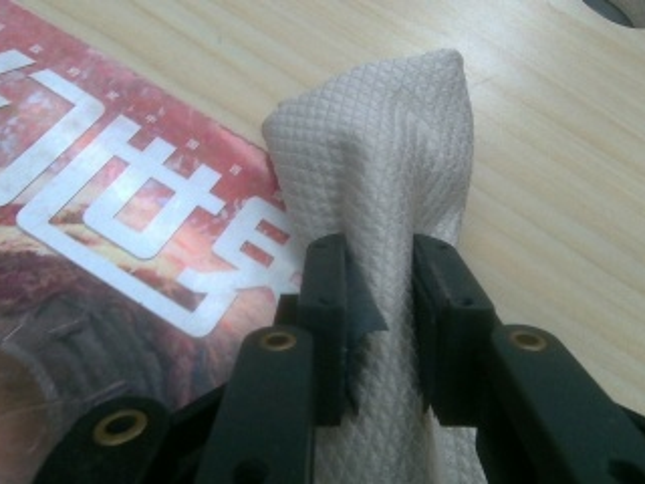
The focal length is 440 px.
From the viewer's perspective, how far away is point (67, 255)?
0.356ft

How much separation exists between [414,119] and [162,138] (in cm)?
7.4

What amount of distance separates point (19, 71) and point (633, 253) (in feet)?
0.649

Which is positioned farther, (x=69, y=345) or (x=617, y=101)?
(x=617, y=101)

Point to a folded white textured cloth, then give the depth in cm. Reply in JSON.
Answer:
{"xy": [383, 152], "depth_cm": 8.6}

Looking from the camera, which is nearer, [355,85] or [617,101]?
[355,85]

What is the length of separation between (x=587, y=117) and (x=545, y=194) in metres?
0.045

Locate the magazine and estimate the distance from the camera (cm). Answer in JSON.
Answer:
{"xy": [61, 202], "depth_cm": 11.3}

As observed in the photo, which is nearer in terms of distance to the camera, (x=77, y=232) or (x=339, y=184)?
(x=339, y=184)

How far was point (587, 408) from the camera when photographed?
0.050 meters

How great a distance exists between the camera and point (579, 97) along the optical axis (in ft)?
0.552

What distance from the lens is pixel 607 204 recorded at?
148 millimetres

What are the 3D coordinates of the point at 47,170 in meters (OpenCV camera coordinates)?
(-0.072, -0.019, 0.116)

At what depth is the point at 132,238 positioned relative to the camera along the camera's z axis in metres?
0.112

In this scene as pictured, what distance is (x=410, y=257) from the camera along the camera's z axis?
0.083m

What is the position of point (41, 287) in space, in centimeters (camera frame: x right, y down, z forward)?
(-6.6, 1.1, 10.5)

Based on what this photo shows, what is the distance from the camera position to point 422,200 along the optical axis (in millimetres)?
94

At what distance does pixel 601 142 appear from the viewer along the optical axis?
160 millimetres

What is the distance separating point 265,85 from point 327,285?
0.324 feet
